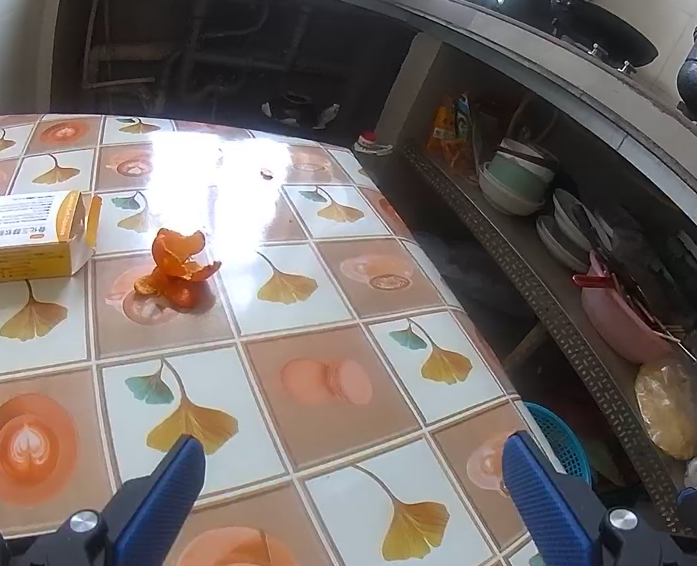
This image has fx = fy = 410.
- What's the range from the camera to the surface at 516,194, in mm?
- That's 860 mm.
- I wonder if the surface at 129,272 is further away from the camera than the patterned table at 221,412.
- Yes.
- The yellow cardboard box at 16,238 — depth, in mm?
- Roughly 223 mm from the viewpoint.
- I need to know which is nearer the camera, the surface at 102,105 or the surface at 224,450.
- The surface at 224,450 is in front.
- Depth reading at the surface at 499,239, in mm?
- Its depth is about 795 mm.
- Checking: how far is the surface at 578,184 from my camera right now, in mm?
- Somewhere near 1128 mm.
